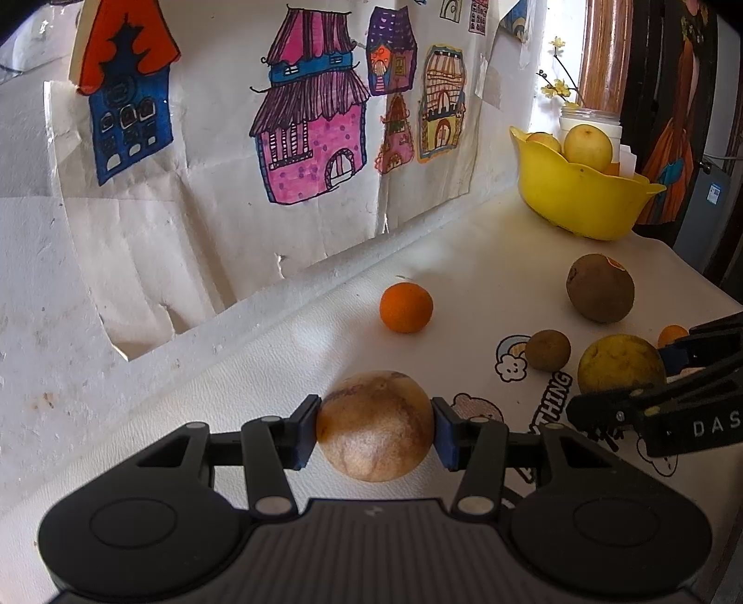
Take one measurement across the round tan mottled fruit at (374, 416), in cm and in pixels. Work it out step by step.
Physical size ≈ 4.4 cm
Endpoints: (372, 371), (377, 482)
Size in the image = sqrt((377 - 372)^2 + (482 - 371)^2) = 111 px
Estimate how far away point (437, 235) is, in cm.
32.2
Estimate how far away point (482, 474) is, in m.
0.071
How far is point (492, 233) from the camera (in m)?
0.343
